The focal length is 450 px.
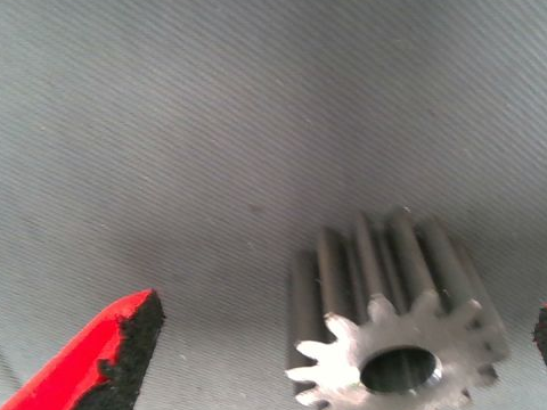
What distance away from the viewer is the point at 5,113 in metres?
0.08

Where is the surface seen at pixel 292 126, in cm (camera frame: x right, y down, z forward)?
(0.3, -1.4, 8.0)

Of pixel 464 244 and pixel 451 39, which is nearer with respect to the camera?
pixel 451 39

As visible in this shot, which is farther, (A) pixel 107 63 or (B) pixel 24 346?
(B) pixel 24 346

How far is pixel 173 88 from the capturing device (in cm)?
7.6

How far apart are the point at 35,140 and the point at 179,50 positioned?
32 millimetres

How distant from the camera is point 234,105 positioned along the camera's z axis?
0.08 metres

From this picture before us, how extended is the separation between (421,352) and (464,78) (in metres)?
0.05

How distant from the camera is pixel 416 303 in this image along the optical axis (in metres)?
0.07

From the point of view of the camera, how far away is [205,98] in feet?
0.25

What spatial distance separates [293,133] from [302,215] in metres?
0.02

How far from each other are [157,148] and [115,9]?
0.02 m

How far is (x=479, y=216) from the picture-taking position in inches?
3.55

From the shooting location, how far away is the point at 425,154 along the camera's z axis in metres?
0.08

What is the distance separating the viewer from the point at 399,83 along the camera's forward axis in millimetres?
75

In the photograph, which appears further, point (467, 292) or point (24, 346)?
point (24, 346)

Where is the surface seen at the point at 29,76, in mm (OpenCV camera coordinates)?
(-40, -21, 76)

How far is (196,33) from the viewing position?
71 millimetres

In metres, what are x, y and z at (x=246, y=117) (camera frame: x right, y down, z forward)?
(-0.005, -0.015, 0.079)

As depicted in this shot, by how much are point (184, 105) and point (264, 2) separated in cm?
2.2

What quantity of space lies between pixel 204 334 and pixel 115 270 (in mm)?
27
